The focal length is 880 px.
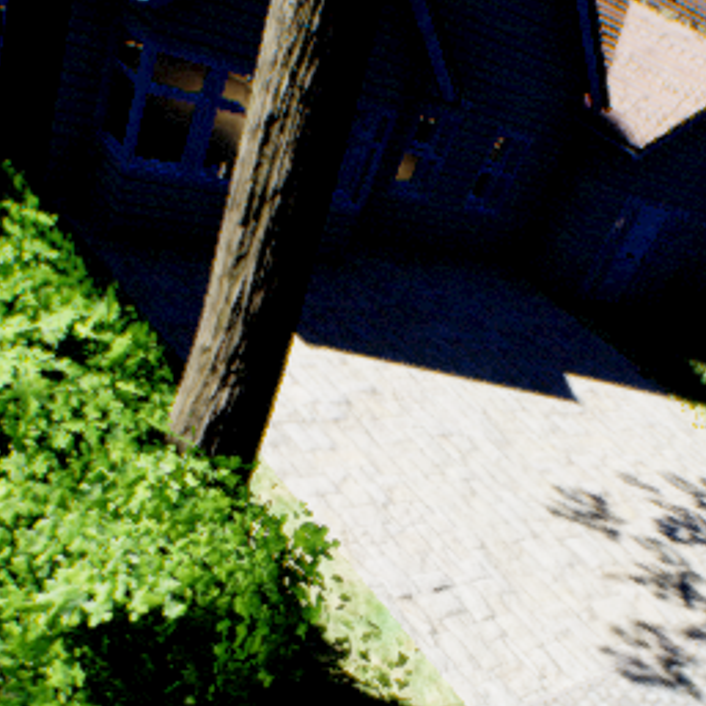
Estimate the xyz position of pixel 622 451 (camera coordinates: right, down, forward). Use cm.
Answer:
(415, 159, 1329)

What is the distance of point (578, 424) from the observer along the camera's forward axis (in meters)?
13.6

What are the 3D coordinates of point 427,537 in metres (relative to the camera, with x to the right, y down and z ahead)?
(0.81, 2.02, 9.21)

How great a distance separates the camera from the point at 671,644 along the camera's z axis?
9.07m

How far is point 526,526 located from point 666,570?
199cm

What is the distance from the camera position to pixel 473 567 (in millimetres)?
9019

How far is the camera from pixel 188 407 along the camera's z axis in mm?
5412

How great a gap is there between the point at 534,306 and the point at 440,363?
16.9 feet

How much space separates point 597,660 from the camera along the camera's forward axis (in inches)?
327

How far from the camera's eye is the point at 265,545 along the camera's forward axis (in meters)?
4.80

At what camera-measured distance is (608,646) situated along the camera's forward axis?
8.59 meters

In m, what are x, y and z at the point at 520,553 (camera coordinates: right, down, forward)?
(1.91, 2.30, 9.60)

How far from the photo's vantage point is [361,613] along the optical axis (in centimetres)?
768

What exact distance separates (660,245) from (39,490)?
19.9 m

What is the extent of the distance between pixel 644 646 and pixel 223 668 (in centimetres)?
623

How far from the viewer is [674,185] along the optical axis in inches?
782
